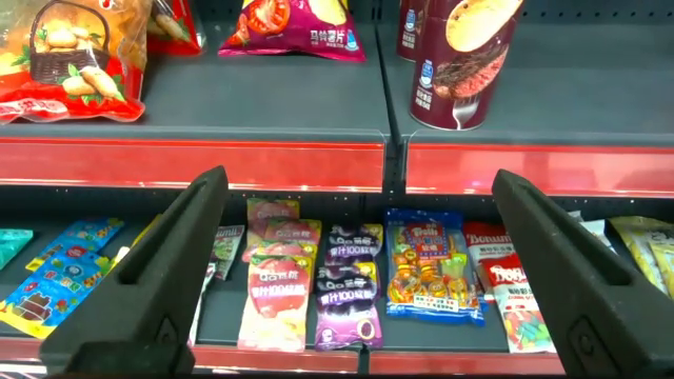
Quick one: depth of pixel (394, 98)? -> Its depth is about 12.9 inches.
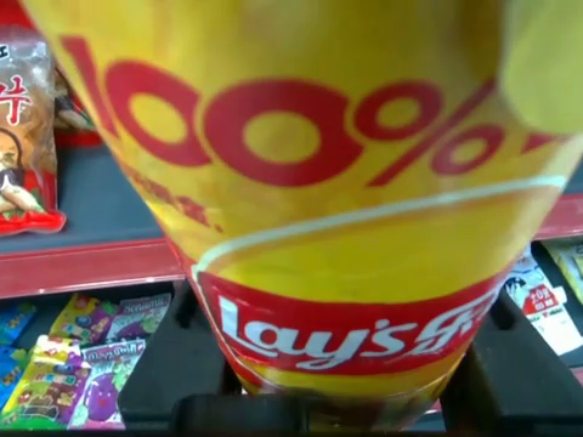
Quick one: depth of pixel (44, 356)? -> Its depth is about 27.5 inches.
